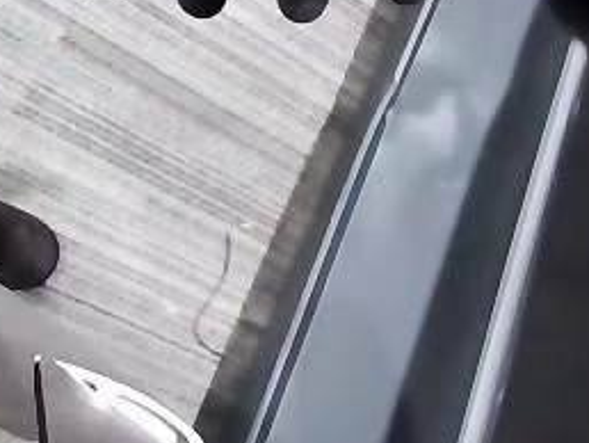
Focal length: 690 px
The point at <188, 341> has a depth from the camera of sixty-two centimetres.
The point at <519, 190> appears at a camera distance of sixty-one centimetres.
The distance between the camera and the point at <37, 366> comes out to eighteen centimetres.
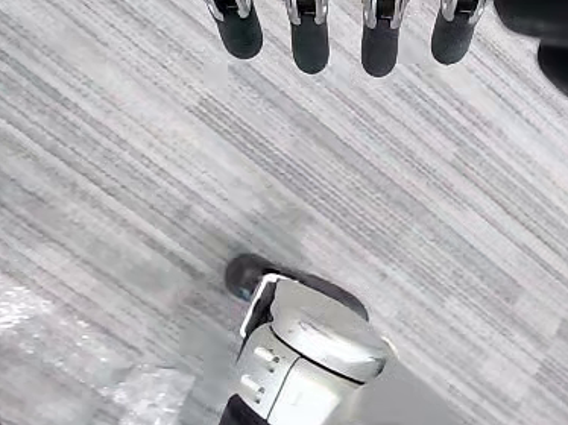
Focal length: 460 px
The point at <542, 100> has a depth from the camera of sixty centimetres.
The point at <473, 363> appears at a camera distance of fifty-nine centimetres.
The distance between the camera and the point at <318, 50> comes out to eighteen centimetres.
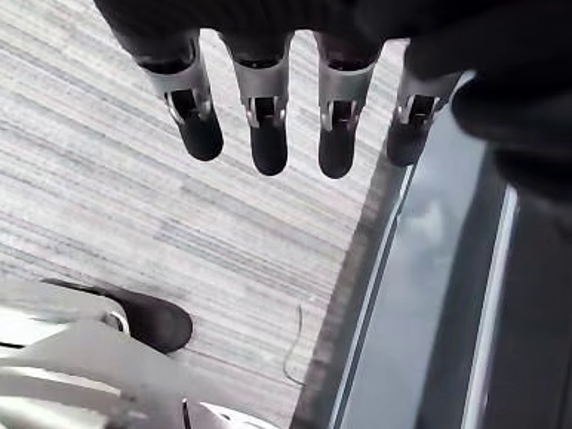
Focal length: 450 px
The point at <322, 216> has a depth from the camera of sixty-seven centimetres.
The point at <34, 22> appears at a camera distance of sixty centimetres.
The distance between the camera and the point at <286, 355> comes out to sixty centimetres.
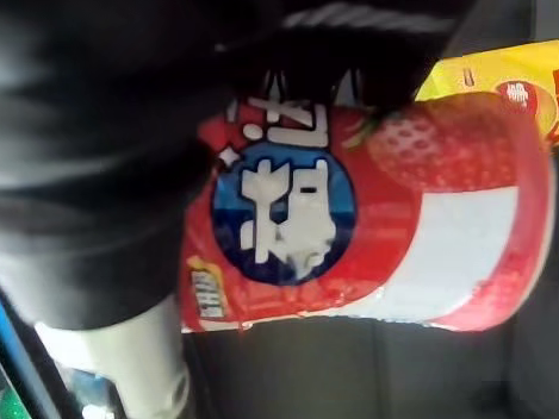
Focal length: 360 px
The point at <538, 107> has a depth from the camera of twenty-three centimetres.
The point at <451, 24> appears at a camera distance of eight centimetres.
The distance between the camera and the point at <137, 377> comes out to seven centimetres.
